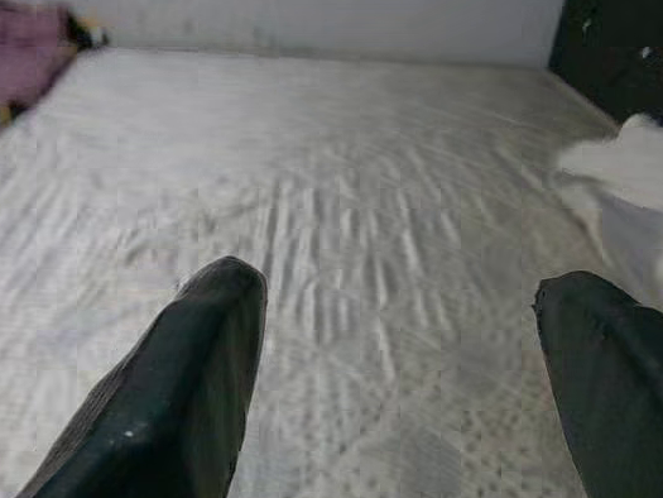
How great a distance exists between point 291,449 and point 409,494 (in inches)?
4.54

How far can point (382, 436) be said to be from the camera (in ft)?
1.618

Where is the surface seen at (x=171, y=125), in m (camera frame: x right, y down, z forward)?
(-0.324, -0.249, 1.076)

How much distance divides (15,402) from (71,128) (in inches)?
26.89

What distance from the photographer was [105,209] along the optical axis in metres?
0.807

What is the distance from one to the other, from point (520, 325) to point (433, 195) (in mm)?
322

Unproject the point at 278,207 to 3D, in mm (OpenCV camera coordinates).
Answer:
(-84, -64, 830)

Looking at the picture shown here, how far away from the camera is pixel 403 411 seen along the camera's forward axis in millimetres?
518

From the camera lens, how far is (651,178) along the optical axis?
0.693 metres

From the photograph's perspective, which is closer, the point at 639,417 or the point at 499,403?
the point at 639,417

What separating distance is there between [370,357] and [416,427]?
100mm

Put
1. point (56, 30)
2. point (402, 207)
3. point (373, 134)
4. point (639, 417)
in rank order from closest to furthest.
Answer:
1. point (639, 417)
2. point (402, 207)
3. point (373, 134)
4. point (56, 30)

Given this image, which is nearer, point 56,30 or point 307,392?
point 307,392

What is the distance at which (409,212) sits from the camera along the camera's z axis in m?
0.835

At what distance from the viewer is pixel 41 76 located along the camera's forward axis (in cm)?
119.3

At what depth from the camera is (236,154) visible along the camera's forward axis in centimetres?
97.8

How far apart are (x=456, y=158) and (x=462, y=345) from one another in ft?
1.703

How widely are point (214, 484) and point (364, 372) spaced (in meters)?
0.498

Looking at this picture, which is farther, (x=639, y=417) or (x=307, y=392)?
(x=307, y=392)

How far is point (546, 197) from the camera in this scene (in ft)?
2.968

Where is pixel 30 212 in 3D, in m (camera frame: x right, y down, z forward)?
(-0.443, -0.052, 0.791)

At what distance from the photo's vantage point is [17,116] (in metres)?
1.078

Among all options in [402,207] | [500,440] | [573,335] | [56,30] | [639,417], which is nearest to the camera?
[639,417]
